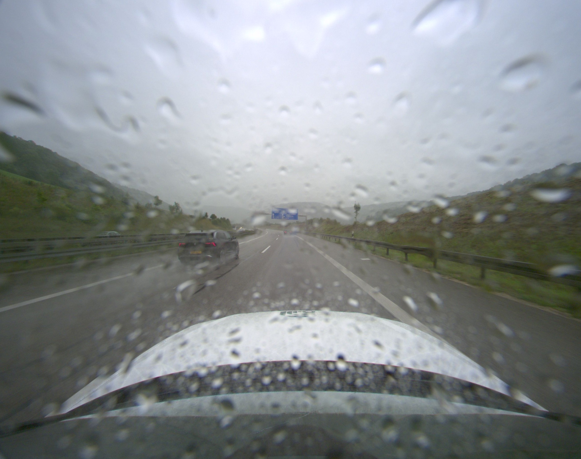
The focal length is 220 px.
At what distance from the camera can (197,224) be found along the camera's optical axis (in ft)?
26.3

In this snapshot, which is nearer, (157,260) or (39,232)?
(157,260)

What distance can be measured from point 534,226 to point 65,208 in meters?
55.9

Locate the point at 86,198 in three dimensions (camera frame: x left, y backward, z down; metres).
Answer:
(48.34, -50.45, -6.91)

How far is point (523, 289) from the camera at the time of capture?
198 inches

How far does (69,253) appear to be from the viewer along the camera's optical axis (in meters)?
10.5

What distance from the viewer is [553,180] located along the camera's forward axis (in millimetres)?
12346

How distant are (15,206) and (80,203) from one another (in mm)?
16468

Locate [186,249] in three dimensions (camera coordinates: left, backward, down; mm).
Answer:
(3847, -7746, 733)

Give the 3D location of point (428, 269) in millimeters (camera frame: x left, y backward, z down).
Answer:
(-4691, -7644, 1440)

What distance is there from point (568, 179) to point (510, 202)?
8.68 feet

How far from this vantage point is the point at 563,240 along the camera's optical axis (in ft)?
25.4

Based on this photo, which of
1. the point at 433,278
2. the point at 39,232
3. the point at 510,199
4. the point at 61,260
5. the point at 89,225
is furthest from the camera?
the point at 89,225

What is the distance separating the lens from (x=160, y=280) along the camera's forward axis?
24.1 feet

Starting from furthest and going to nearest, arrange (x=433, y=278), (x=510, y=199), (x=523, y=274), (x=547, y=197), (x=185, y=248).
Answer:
(x=510, y=199), (x=547, y=197), (x=185, y=248), (x=433, y=278), (x=523, y=274)

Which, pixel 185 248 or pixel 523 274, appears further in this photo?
pixel 185 248

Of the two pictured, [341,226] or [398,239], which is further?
[341,226]

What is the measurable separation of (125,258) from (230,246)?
8.15 m

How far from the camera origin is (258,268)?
830 centimetres

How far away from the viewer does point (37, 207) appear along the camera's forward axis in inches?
1333

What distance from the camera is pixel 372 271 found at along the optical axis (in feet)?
23.9

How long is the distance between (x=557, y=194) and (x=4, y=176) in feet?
234

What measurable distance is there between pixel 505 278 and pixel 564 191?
823 cm
